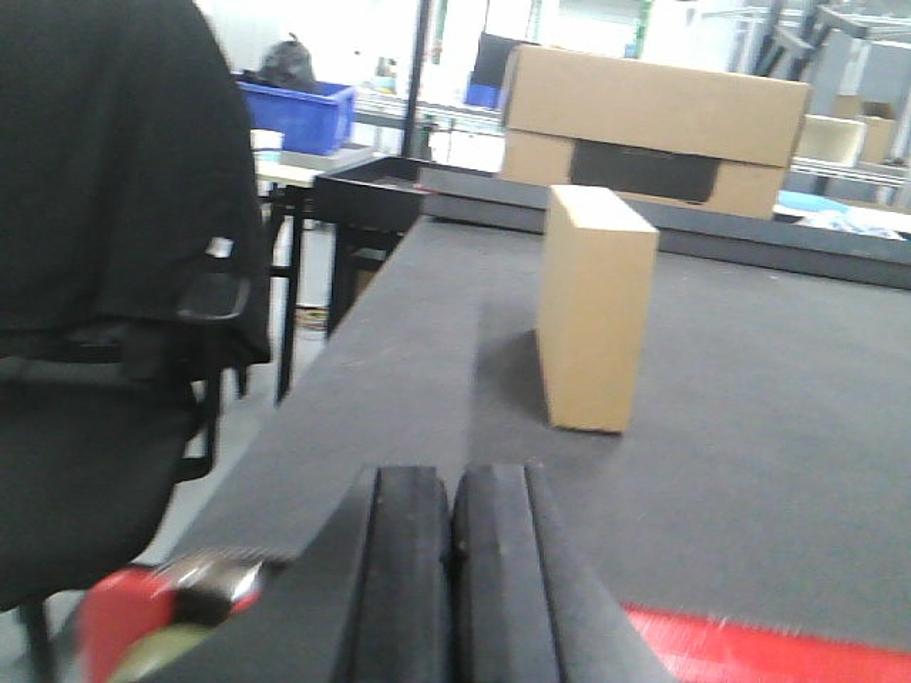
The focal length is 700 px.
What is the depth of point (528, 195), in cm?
118.3
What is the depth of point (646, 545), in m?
0.402
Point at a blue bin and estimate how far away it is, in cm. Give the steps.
Position in the image: (315, 121)
Endpoints: (297, 91), (297, 151)
Apparent size = 151 − 91 = 60 px
Physical size ≈ 15.1 cm
Depth = focal length × physical size / apparent size = 700 × 15.1 / 60 = 176.2 cm
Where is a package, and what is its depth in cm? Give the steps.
Position in the image: (649, 131)
Endpoints: (506, 112), (792, 151)
Apparent size = √((792 − 506)² + (151 − 112)²) = 289 px
Physical size ≈ 47.4 cm
Depth = focal length × physical size / apparent size = 700 × 47.4 / 289 = 114.8 cm
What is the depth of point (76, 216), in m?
1.051
